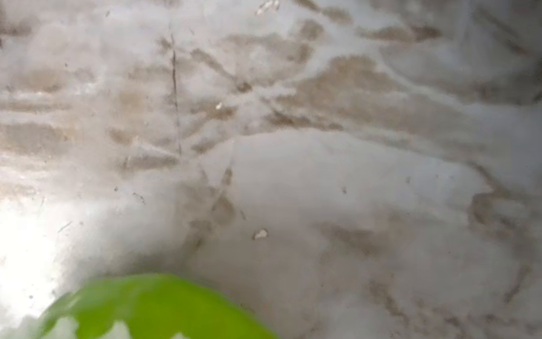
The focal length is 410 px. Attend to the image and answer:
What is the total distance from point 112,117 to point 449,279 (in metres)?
0.10

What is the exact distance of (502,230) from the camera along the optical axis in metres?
0.13

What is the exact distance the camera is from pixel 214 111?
114 millimetres

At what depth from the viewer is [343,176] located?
0.404ft

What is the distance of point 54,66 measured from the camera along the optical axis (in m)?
0.10

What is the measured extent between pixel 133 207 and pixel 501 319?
0.11 metres

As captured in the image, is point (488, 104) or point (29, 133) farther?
point (488, 104)

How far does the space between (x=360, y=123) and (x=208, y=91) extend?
4.2 centimetres

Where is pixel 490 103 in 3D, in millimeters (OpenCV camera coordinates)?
(54, -16, 128)

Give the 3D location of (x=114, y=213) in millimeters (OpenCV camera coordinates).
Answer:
(-46, 12, 113)

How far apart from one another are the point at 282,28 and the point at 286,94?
0.02m

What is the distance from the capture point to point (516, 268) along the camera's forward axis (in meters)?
0.14

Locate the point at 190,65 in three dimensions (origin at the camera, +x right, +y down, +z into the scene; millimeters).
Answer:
(-23, -27, 112)

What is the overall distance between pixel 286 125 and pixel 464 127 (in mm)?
46

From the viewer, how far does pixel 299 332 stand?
12.7 cm

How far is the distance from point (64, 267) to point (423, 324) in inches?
4.16

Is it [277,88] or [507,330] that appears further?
[507,330]

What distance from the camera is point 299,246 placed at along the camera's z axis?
0.12 m

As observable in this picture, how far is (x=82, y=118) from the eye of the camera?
0.11 metres

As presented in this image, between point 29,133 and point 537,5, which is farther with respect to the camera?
point 537,5

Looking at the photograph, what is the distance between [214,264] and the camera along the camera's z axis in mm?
120
